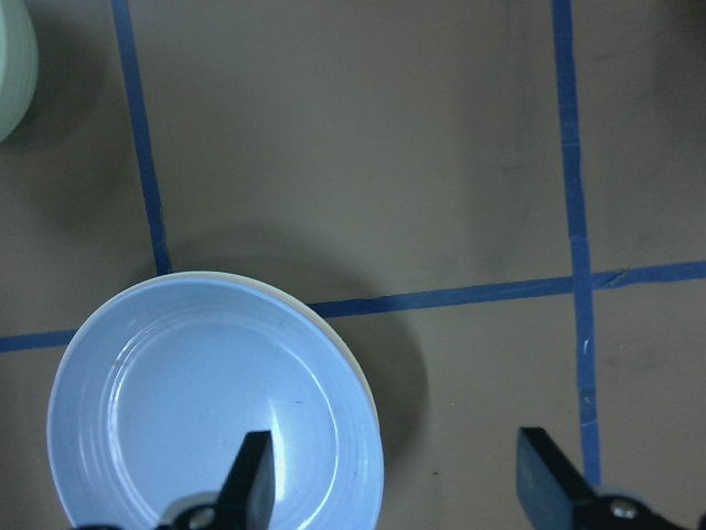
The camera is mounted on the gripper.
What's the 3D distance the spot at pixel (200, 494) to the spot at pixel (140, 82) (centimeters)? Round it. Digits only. 25
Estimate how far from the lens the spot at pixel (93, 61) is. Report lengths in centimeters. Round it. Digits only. 30
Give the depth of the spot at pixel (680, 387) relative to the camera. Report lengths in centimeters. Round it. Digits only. 29
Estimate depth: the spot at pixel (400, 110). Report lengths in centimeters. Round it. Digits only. 29
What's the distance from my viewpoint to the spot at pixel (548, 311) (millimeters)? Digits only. 292
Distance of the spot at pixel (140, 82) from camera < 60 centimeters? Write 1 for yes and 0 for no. 1
